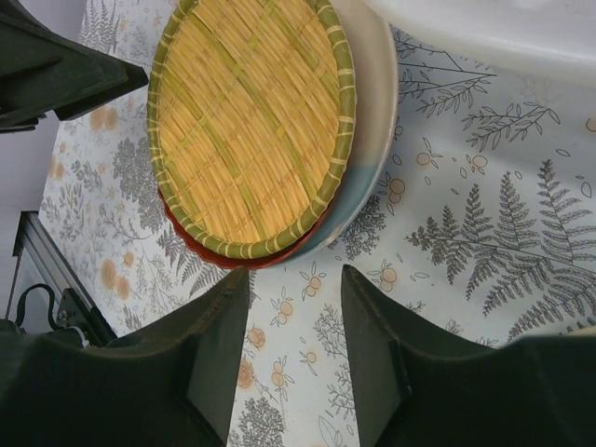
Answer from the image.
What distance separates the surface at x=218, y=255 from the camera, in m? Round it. 0.26 m
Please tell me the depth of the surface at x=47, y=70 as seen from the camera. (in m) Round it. 0.22 m
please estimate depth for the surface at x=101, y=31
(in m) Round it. 0.50 m
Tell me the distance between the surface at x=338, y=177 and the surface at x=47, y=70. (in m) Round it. 0.19 m
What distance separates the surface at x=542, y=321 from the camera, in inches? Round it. 8 in
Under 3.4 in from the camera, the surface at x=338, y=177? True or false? false
